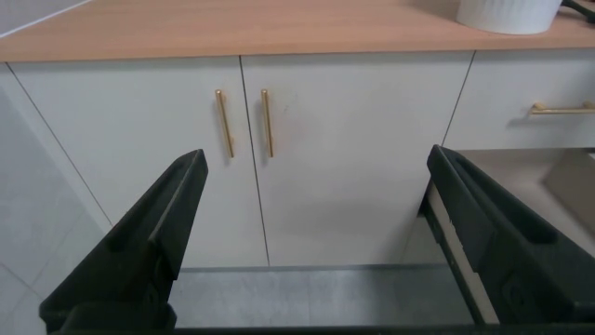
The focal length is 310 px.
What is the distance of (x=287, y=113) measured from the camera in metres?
0.578

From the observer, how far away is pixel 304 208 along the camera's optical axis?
2.514 feet

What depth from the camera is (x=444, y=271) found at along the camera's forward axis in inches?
40.76

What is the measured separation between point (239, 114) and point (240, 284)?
662 mm

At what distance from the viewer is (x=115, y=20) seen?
614mm

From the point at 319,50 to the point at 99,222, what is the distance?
690 millimetres

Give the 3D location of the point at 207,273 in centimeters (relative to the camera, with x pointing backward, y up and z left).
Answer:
(-104.4, -35.7, 31.3)

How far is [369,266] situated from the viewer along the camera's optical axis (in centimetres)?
105.5

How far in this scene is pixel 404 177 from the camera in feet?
2.312

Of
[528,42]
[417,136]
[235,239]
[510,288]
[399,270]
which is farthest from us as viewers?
[399,270]

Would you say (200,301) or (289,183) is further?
(200,301)

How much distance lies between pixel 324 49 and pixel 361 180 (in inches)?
12.97

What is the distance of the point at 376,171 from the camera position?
2.263ft

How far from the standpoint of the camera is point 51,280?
0.622m

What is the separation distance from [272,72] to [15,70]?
0.438m

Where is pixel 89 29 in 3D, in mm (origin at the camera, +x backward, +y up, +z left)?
(-559, 269, 394)

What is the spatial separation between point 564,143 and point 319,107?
57.6cm

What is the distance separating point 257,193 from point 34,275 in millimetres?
473

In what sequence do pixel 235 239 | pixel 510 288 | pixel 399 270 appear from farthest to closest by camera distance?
pixel 399 270
pixel 235 239
pixel 510 288

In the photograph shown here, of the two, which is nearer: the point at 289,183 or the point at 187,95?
the point at 187,95

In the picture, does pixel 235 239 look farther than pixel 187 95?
Yes

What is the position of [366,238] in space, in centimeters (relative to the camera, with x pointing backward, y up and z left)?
(-86.2, -19.4, -20.0)

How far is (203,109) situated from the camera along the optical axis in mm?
562
